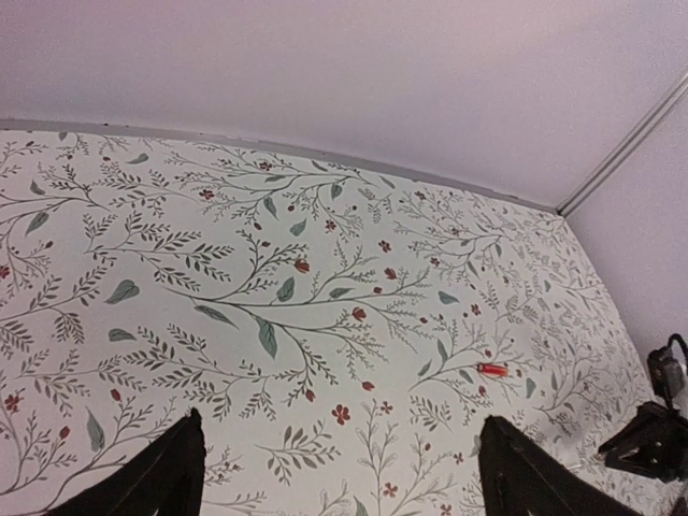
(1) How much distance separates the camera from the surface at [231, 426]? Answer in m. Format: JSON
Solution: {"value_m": 0.246}
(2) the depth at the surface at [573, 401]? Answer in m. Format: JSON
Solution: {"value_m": 0.419}
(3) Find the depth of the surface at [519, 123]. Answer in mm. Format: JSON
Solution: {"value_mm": 556}
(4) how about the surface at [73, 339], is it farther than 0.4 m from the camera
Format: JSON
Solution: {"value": false}
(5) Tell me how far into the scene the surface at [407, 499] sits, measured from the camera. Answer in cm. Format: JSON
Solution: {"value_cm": 26.1}
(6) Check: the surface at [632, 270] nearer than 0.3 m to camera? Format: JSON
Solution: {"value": false}
